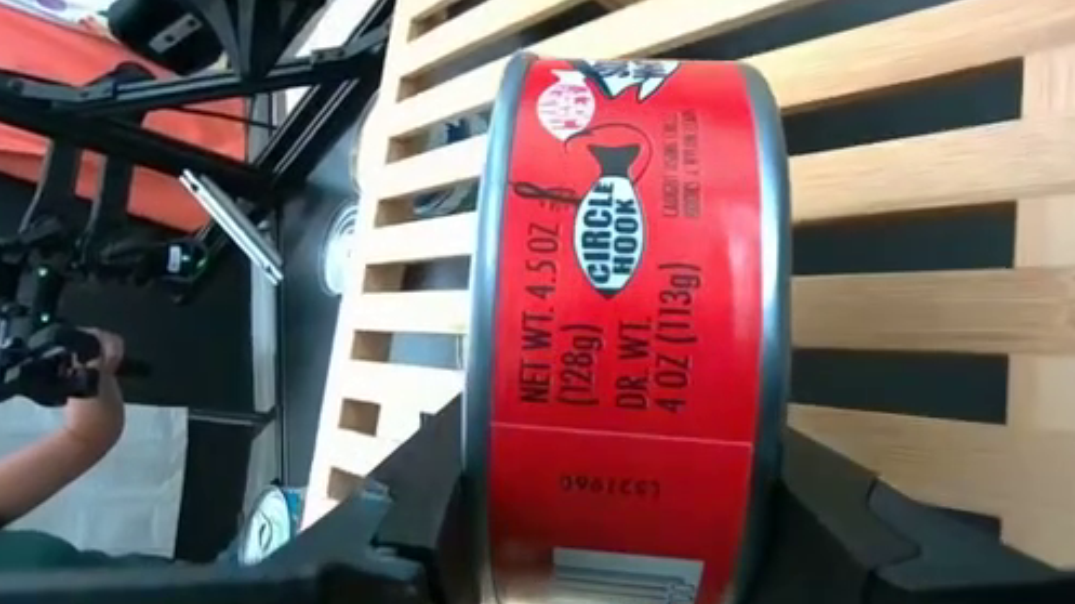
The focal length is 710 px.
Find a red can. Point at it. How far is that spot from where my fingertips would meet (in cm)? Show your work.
Where the fingertips would meet: pixel (585, 431), depth: about 10.9 cm
Red can: pixel (619, 334), depth: about 7.8 cm
Forward = object depth - fingertip depth = 7.8 - 10.9 = -3.1 cm
Right of the fingertips: about 0.1 cm
Down from the fingertips: about -1.6 cm
Total distance = sqrt(forward^2 + right^2 + down^2) = sqrt((-3.1)^2 + 0.1^2 + (-1.6)^2) = 3.5 cm
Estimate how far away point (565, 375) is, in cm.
7.9
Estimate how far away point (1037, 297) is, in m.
0.126
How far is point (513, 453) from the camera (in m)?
0.080
